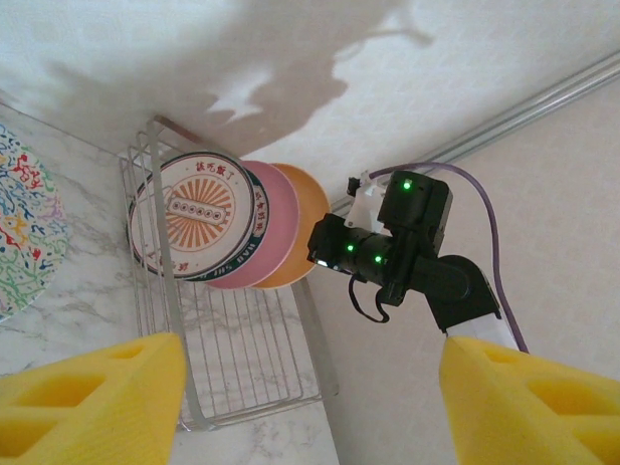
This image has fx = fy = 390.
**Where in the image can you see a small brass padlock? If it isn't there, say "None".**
None

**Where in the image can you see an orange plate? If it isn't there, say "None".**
[305, 230]

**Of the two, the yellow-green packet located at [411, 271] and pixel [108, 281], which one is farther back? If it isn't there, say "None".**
None

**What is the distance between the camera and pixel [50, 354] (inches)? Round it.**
About 15 inches.

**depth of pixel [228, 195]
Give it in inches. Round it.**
About 21 inches.

